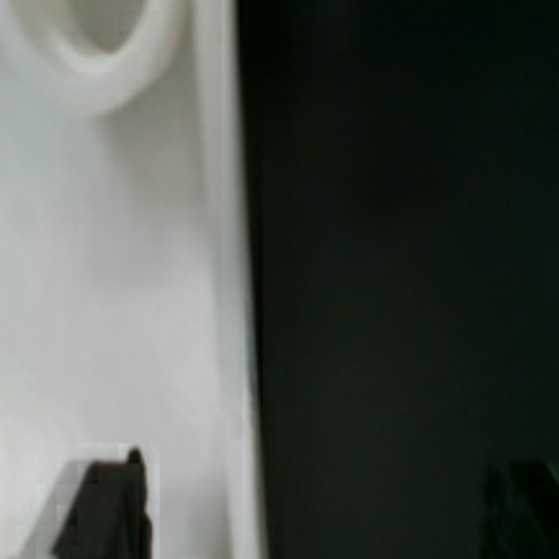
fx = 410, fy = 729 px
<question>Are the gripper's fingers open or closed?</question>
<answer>Open</answer>
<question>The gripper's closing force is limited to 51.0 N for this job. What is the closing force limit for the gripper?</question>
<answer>The closing force limit is 51.0 N.</answer>
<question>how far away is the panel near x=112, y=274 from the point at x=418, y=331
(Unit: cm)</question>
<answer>8.9 cm</answer>
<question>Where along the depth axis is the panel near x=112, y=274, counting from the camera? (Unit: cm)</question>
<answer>11.1 cm</answer>
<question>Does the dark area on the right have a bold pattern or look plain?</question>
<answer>Mostly plain</answer>
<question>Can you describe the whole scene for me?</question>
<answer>A smooth white surface with a raised edge fills the left side, and a very dark, nearly black area fills the right. A white ring-shaped part is partly visible at the top left. Dark gripper fingers show at the two bottom corners.</answer>
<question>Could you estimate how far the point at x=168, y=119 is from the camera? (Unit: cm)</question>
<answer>10.4 cm</answer>
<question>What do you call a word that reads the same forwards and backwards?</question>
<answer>A palindrome</answer>
